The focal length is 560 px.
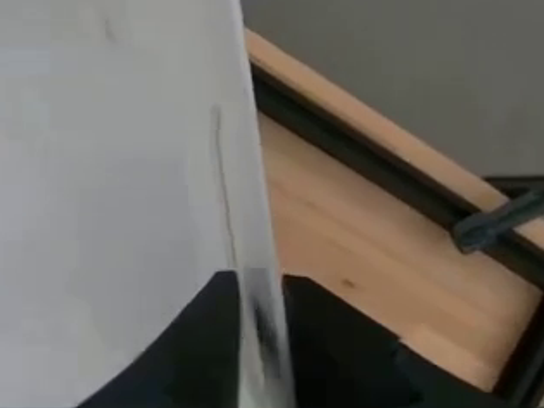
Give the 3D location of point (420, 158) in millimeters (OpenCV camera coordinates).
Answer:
(96, -30, 381)

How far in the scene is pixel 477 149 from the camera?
50.36 inches

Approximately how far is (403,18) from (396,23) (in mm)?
20

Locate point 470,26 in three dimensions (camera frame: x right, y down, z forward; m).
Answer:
(0.427, -0.385, 1.261)

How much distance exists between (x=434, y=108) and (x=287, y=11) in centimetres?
37.6

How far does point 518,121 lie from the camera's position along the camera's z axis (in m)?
1.28

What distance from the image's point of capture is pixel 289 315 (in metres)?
0.10

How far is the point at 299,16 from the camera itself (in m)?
1.16

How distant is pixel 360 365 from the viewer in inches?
2.78

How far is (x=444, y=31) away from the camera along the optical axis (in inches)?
49.12

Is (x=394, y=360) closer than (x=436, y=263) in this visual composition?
Yes

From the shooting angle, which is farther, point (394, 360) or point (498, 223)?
point (498, 223)

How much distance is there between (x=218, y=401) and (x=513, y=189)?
0.38 metres

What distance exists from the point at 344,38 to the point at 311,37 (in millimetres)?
71

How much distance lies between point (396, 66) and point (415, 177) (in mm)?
896

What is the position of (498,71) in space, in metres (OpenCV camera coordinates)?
(0.488, -0.288, 1.273)

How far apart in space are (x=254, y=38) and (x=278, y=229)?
0.12m

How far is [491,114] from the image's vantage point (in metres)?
1.27

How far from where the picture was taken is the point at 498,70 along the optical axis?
1273 millimetres

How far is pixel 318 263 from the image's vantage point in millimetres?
376
